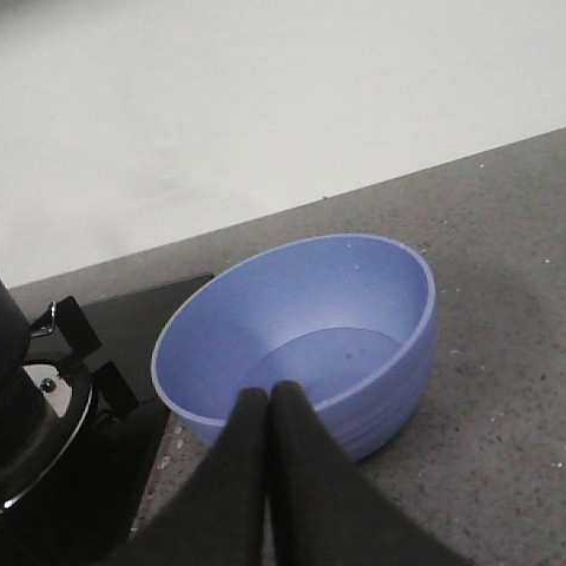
Seen from the wrist camera, the light blue bowl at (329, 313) is offset from the fingertips by 0.04 m to the right.
The light blue bowl is at a depth of 0.36 m.
